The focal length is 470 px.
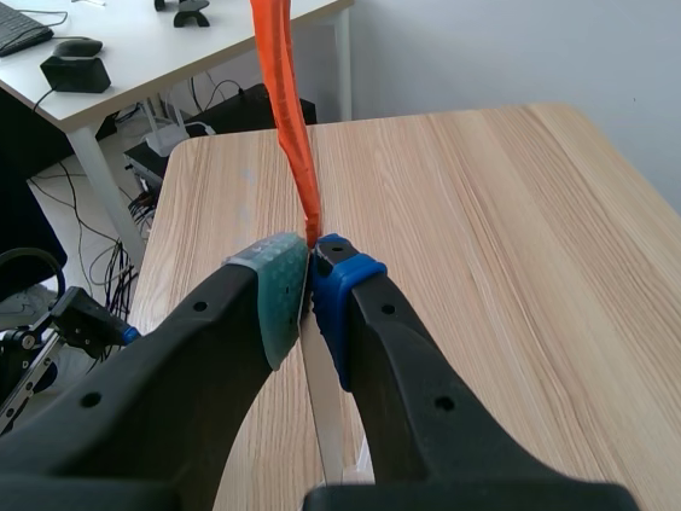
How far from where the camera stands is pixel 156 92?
2.759 ft

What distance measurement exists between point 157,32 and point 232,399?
3.557 ft

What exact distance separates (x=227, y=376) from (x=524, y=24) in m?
0.954

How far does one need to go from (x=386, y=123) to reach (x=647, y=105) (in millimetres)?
472

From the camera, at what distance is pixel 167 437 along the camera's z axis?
7.2 cm

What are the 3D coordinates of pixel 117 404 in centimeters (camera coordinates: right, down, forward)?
(-3.0, 2.0, 6.4)

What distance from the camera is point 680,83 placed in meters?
0.726

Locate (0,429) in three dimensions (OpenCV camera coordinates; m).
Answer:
(-0.237, 0.121, 0.336)

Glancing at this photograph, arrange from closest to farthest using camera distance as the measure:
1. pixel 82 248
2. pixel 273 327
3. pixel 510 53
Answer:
1. pixel 273 327
2. pixel 510 53
3. pixel 82 248

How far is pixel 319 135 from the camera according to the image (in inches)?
26.51

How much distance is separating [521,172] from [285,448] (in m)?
0.431

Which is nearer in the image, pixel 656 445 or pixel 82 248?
pixel 656 445

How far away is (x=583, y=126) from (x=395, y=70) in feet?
1.949

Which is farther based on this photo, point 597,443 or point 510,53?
point 510,53

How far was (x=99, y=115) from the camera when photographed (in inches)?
30.82

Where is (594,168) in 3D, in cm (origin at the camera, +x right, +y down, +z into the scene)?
(32.3, -11.0, 58.4)

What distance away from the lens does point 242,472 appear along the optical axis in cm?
36.3

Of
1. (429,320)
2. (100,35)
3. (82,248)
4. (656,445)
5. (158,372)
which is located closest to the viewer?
(158,372)

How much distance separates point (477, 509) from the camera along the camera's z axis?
4.4cm

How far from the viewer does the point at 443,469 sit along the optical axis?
0.184 ft

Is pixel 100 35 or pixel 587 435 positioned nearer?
pixel 587 435

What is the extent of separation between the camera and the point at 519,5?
0.834 meters

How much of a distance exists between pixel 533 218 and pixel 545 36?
1.621ft
